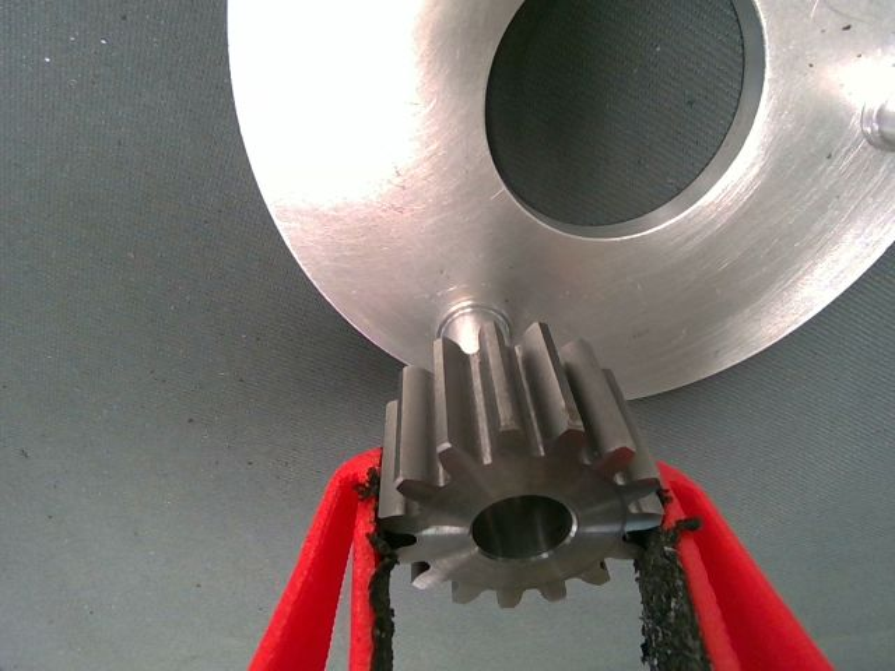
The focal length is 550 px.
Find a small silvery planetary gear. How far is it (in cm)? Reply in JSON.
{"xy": [520, 475], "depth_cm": 7.3}
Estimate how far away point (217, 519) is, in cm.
15.7
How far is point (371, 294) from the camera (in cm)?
11.5
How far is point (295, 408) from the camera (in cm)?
13.7
